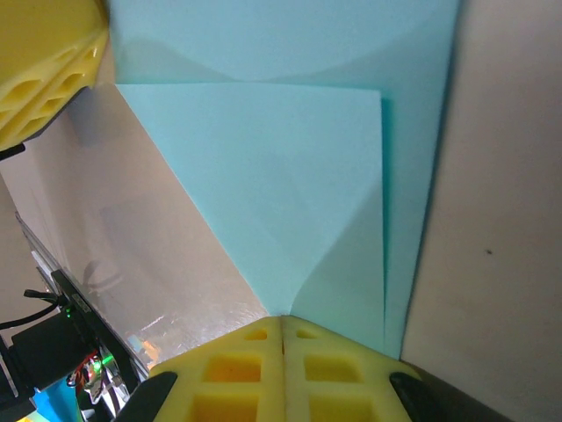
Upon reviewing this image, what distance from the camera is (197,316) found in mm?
142

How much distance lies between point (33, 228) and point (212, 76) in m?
0.49

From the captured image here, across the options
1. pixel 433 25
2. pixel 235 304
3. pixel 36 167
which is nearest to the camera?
pixel 433 25

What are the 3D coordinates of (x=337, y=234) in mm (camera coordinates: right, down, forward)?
(12, 5, 68)

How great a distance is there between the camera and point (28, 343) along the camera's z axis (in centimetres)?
32.7

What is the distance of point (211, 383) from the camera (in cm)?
6.0

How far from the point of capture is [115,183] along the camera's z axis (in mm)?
152

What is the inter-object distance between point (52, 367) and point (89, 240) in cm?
18.3

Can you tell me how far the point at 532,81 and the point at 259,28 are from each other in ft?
0.15

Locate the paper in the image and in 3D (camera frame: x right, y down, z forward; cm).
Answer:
[285, 237], at (0.2, 0.6, 8.1)

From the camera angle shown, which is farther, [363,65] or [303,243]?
[303,243]

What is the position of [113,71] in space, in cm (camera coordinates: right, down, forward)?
(-5.4, -4.5, 11.1)

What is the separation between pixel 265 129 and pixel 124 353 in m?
0.31

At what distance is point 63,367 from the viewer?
336mm

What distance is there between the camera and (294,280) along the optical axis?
0.276ft

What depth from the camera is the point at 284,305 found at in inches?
3.60

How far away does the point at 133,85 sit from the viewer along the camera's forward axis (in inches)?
4.13

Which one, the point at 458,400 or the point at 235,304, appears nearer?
the point at 458,400
